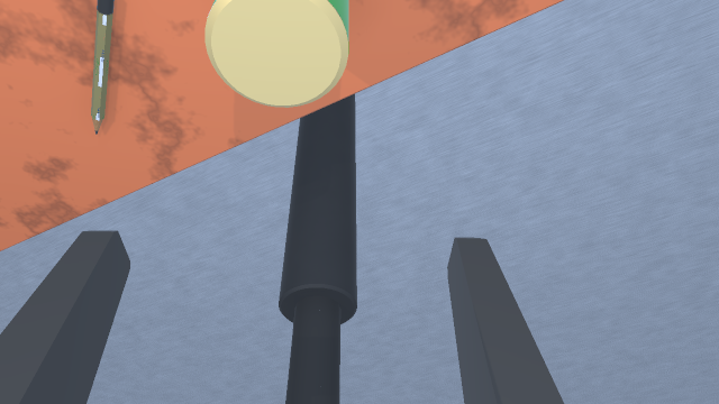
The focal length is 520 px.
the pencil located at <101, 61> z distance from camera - 383 mm
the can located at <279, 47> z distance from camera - 267 mm
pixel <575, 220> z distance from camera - 1557 mm
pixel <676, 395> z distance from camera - 2416 mm
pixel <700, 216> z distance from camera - 1549 mm
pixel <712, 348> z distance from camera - 2109 mm
